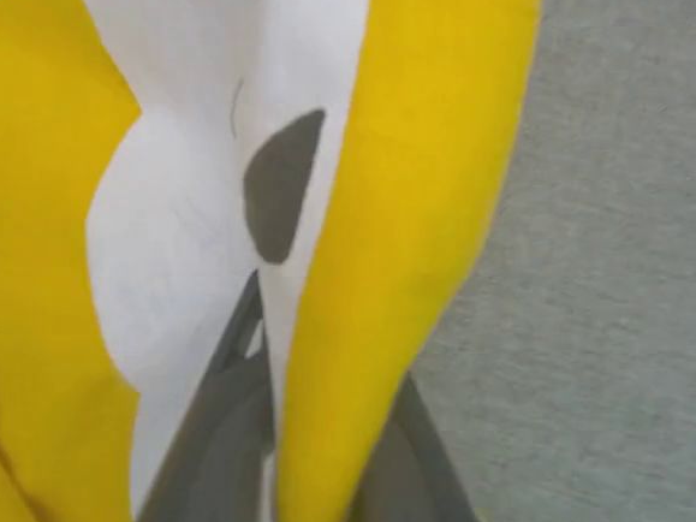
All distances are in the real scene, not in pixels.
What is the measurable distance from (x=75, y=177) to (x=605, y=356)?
135 mm

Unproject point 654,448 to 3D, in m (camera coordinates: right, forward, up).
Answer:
(0.070, 0.146, -0.043)

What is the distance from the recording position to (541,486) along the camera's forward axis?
14.5cm

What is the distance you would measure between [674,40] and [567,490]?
12.2 centimetres

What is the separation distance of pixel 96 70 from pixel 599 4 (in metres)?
0.138

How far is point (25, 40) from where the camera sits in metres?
0.137

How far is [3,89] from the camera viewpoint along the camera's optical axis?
0.137 m

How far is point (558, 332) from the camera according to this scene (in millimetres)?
151

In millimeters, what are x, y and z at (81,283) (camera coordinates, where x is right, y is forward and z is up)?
(-64, 137, -6)

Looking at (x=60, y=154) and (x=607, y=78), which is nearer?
(x=60, y=154)

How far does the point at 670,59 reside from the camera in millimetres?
166

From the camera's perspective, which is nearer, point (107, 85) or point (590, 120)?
point (107, 85)

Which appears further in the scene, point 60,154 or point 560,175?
point 560,175

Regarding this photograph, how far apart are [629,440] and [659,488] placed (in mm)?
12

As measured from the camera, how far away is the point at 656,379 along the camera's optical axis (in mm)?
149

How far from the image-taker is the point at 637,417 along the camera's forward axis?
14.7 centimetres

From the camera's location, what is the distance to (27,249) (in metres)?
0.137

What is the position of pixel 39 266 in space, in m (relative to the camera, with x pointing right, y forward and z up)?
(-0.075, 0.137, -0.002)

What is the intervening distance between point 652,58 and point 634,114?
0.060 ft

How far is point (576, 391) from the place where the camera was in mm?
149

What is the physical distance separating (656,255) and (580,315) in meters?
0.025
